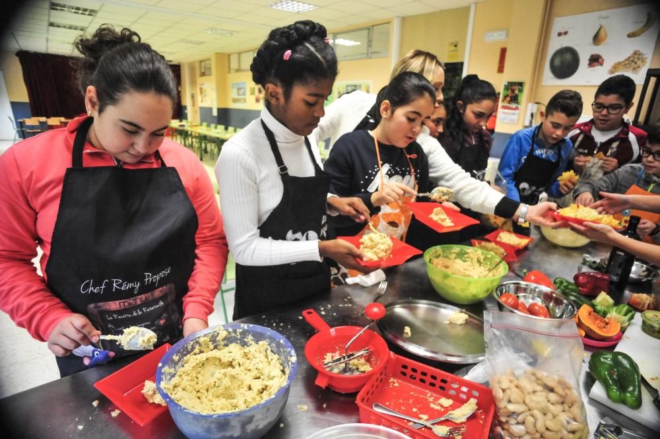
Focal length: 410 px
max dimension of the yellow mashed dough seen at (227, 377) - 10.1 inches
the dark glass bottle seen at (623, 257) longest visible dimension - 10.3 inches
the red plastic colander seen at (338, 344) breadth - 6.7 inches
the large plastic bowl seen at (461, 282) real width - 9.1 inches
